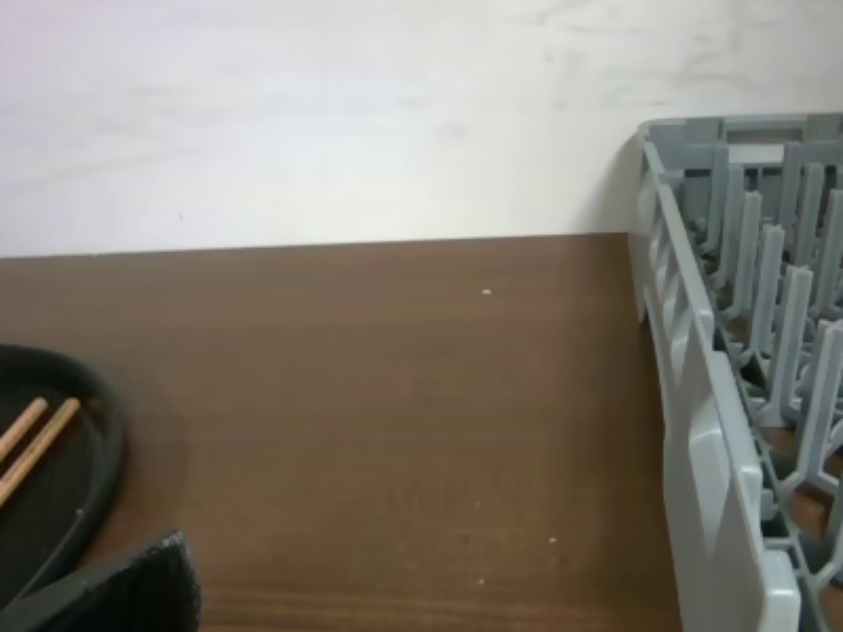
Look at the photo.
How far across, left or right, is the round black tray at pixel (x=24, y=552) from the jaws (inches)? left by 9
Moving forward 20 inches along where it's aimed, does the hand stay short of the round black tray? nope
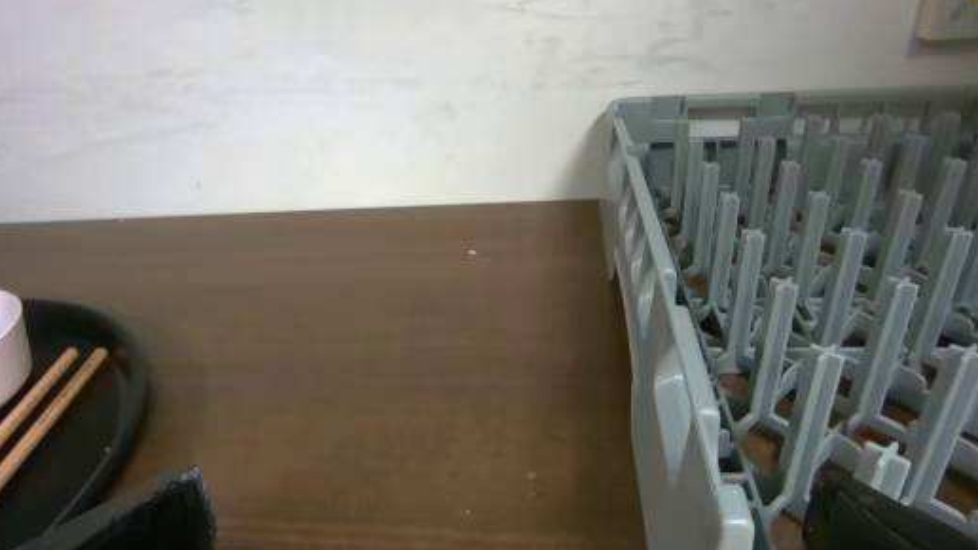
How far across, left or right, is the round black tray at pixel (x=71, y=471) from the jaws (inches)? left by 9
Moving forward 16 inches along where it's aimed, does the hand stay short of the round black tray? nope
